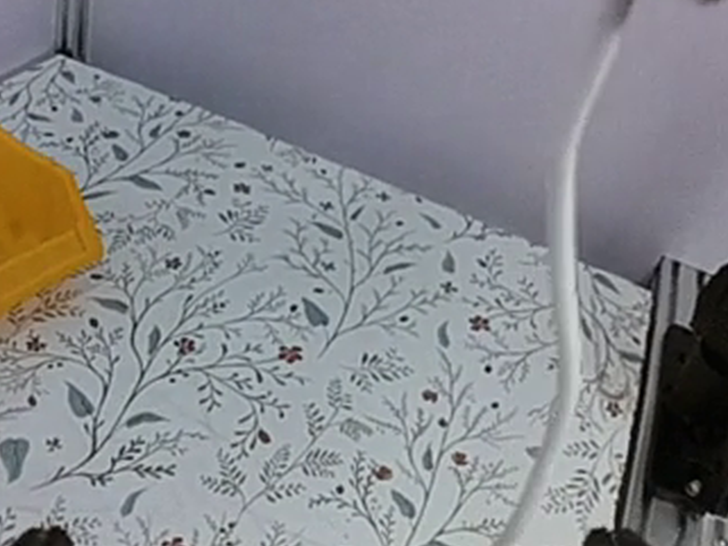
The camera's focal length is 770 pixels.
> Tell me the distance from the viewpoint to the spot at pixel (75, 309). (in inches)
Approx. 21.2in.
> Checking: how far is the spot at pixel (78, 340) from my camera right now, in inches?
Approx. 20.3in.
> distance camera the spot at pixel (323, 488)
(in inches)
Approx. 18.6in.
> Estimate how far from the lens the spot at pixel (205, 395) is. (in inches)
Approx. 20.0in.
> depth of the spot at pixel (227, 420)
(in inches)
Approx. 19.5in.
